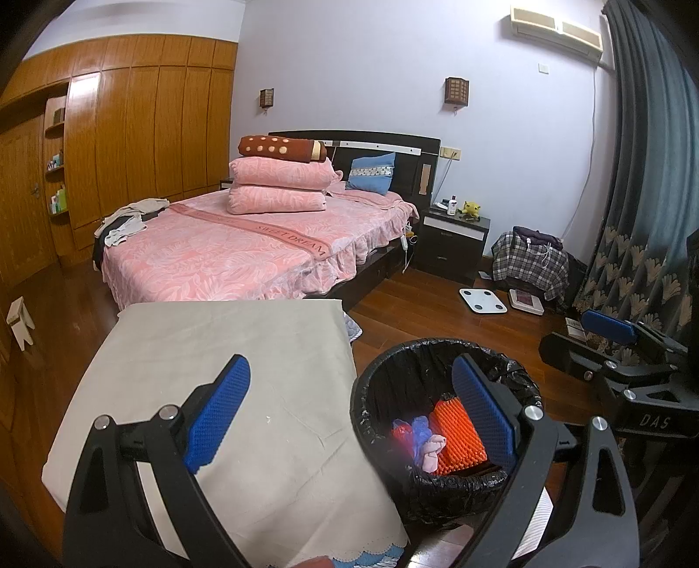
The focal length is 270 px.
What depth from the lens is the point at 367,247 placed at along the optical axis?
1454 millimetres

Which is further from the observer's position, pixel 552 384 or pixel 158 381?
pixel 552 384

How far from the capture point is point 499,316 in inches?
60.63

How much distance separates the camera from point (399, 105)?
1907 millimetres

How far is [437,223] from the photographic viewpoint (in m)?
1.816

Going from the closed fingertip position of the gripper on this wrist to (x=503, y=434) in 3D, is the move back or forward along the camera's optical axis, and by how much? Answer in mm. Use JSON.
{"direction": "back", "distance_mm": 63}

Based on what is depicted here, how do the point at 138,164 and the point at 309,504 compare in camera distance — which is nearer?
the point at 309,504

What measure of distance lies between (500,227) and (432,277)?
28.48 inches

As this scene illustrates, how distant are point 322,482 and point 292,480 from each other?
0.126 ft

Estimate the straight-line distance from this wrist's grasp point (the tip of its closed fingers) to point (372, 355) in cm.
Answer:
112.2

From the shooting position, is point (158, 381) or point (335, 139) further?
point (335, 139)

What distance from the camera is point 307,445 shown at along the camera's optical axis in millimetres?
330

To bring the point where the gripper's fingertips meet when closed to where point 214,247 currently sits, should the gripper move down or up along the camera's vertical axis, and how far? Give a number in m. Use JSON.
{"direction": "up", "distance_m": 0.198}

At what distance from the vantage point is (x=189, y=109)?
2308 millimetres

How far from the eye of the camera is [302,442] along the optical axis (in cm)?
33.4

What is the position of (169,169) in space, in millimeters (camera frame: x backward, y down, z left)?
(-2466, -1422, 2204)

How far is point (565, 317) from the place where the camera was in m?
1.558

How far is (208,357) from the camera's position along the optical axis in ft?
1.493

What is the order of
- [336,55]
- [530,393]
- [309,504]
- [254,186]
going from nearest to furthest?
[309,504] < [530,393] < [254,186] < [336,55]

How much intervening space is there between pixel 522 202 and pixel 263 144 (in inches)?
74.23

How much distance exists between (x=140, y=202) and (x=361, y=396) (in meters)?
2.021

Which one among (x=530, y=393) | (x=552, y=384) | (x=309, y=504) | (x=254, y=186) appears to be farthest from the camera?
(x=254, y=186)

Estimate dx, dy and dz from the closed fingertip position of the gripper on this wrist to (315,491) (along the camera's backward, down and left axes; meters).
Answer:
(-0.137, 0.226, 0.046)

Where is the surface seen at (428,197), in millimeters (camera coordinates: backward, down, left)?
(-2064, -737, -629)

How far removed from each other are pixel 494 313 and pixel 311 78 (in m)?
2.782

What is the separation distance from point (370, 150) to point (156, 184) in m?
2.490

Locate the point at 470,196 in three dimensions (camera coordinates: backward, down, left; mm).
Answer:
(-1936, -728, -956)
